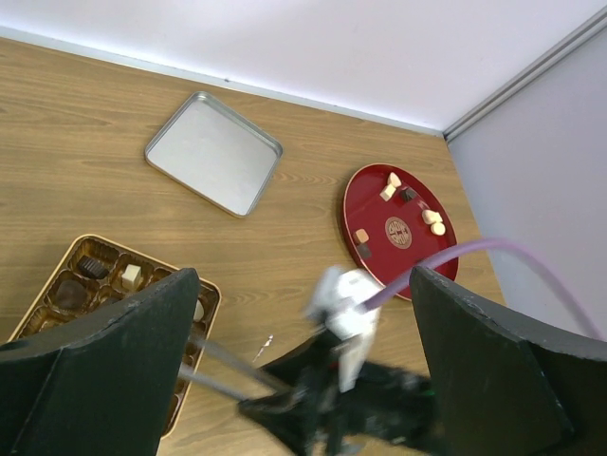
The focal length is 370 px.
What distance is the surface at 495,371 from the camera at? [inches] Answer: ~3.3 inches
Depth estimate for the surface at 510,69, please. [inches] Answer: ~34.3 inches
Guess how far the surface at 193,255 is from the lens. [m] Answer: ~0.535 meters
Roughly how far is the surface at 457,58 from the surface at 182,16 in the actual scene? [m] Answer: ~0.570 meters
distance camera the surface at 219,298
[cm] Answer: ~47.1 centimeters
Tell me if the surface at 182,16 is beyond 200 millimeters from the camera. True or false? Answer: true
